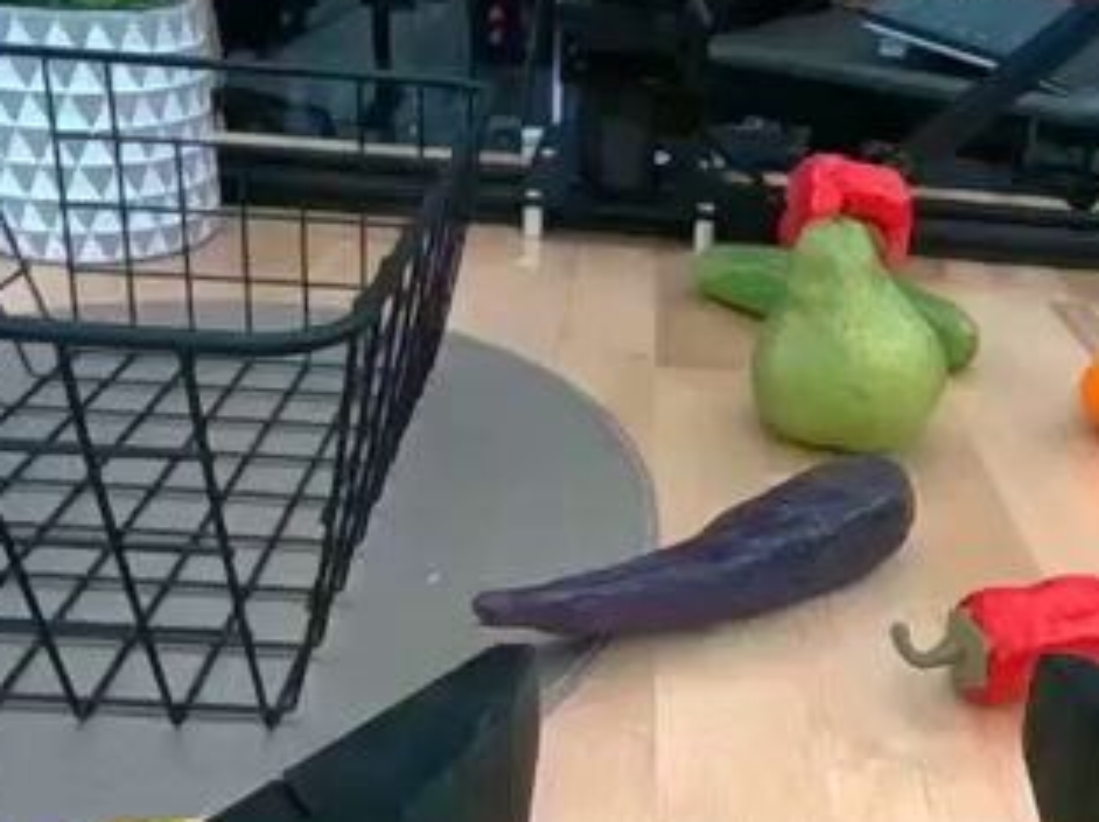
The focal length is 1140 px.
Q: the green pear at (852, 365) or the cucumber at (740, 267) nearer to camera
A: The green pear.
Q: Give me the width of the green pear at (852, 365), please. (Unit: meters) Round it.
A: 0.08 meters.
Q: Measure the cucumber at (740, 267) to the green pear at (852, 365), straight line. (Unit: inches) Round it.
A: 7 inches.
